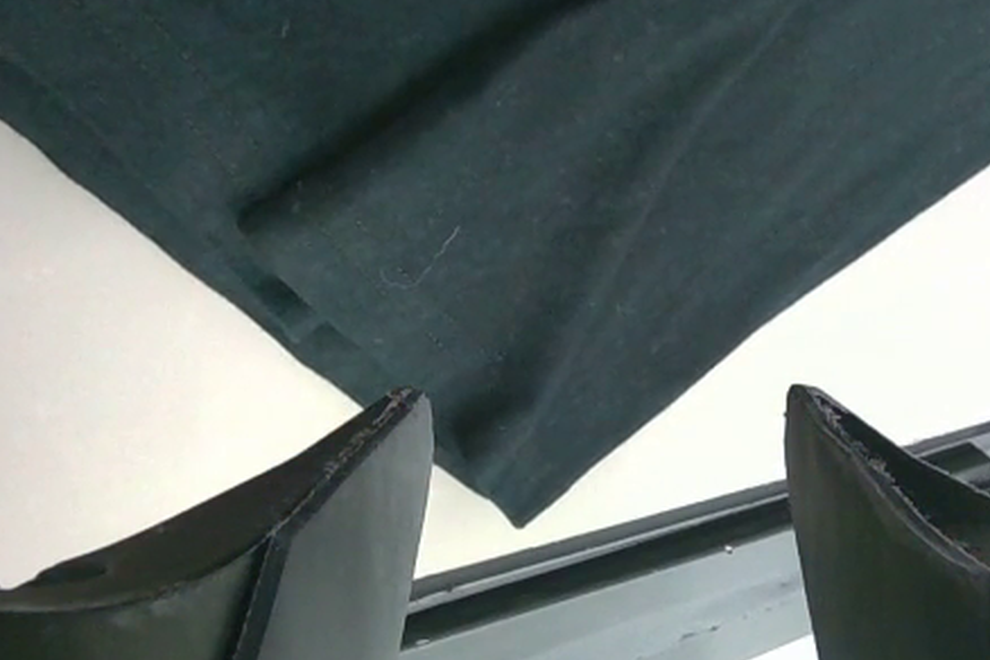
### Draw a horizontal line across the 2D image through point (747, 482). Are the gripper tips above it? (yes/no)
Yes.

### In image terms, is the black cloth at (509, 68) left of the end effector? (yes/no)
yes

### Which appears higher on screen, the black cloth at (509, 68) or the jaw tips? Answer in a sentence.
In the picture, the black cloth at (509, 68) appears higher than the jaw tips.

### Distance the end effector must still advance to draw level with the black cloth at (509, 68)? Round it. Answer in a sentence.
The forward distance from the fingertips along the tool axis to the black cloth at (509, 68) is 0.08 m.

